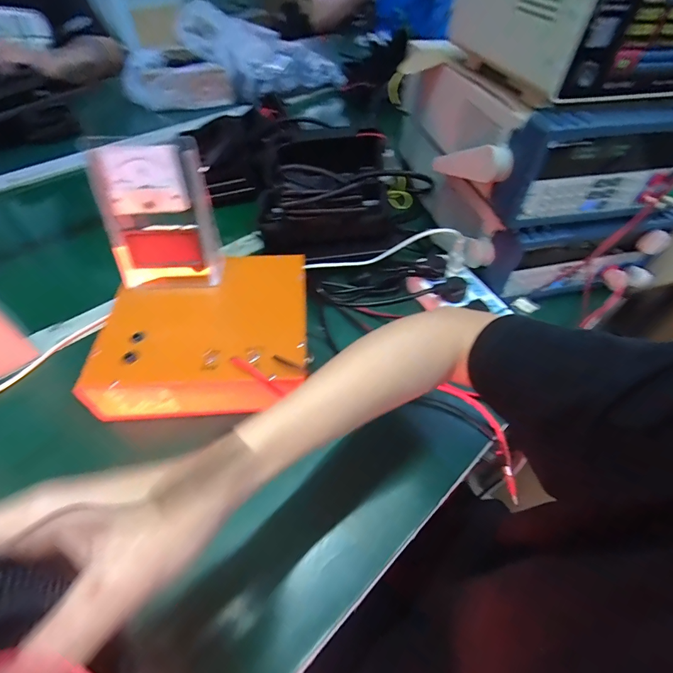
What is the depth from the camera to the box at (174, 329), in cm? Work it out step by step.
Edge pixels: (76, 379), (307, 364)
Physical size across the view ~ 24.9 cm
Size in pixels = sqrt((307 - 76)**2 + (379 - 364)**2) = 231 px
Focal length ~ 360 px
Distance = focal length * physical size / size in pixels = 360 * 24.9 / 231 = 38.8 cm
